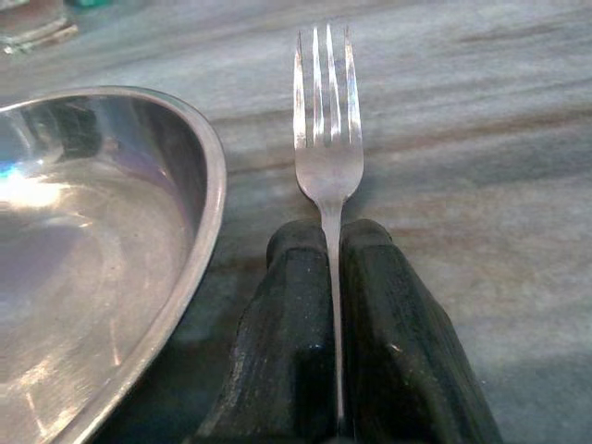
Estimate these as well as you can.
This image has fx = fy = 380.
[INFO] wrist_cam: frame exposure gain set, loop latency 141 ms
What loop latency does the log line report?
The log line reports a loop latency of 141 ms.
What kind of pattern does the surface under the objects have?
The surface has a streaky grey and brownish pattern, like wood grain or stone veining.
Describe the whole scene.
A metal fork lies on a streaky grey surface, with its handle between two black gripper fingers. Part of a shiny metal bowl is on the left. A clear, glass-like object is partly visible in the top left corner.
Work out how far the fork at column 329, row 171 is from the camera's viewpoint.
0.13 m
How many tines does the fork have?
The fork has four tines.
